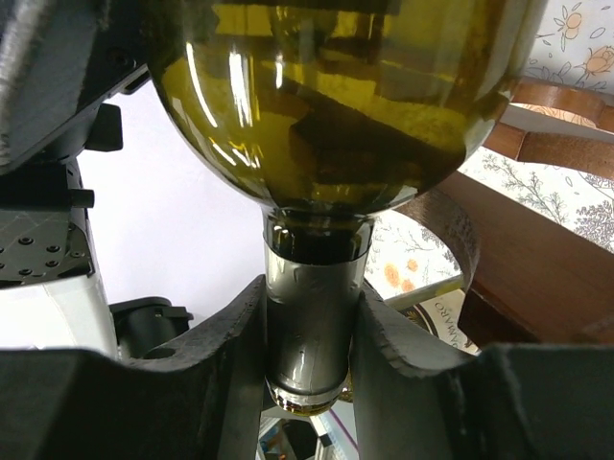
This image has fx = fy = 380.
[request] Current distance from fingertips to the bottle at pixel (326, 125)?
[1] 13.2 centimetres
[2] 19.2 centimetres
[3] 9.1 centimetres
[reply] 3
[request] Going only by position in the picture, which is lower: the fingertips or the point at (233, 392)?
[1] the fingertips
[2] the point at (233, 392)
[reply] 2
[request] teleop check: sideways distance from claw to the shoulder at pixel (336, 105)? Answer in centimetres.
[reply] 0.6 centimetres to the right.
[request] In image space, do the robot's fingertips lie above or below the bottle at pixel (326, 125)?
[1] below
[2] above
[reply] 1
